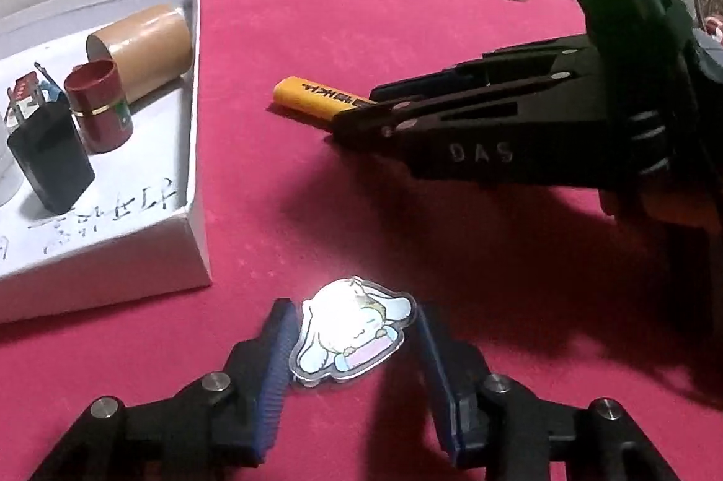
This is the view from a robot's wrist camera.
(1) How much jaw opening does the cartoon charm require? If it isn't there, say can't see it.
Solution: 30 millimeters
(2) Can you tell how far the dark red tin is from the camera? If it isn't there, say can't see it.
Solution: 146 millimeters
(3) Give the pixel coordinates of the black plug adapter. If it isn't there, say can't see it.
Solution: (x=49, y=166)
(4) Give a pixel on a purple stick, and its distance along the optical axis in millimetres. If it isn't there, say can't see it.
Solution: can't see it
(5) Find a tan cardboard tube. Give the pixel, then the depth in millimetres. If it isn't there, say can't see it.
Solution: (x=149, y=43), 165 millimeters
